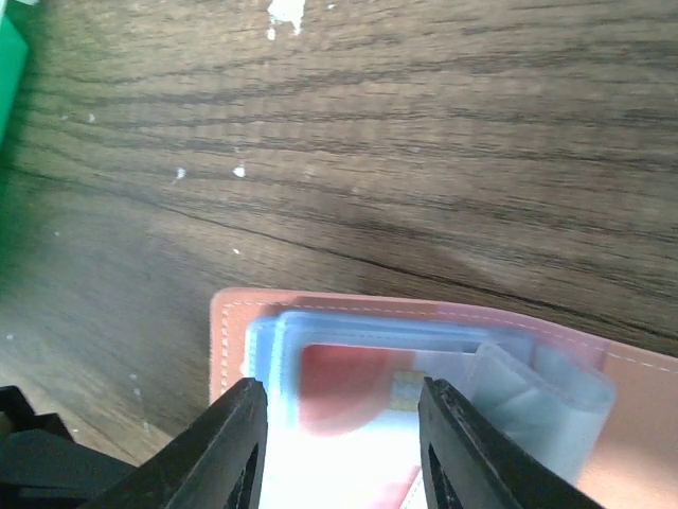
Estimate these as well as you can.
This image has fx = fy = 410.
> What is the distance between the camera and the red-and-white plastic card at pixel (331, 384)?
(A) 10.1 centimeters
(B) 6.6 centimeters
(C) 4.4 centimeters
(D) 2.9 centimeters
A
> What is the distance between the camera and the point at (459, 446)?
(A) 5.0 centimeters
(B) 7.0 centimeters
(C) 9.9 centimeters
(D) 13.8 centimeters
B
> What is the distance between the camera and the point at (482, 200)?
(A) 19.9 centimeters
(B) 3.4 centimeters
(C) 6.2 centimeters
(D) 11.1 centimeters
D
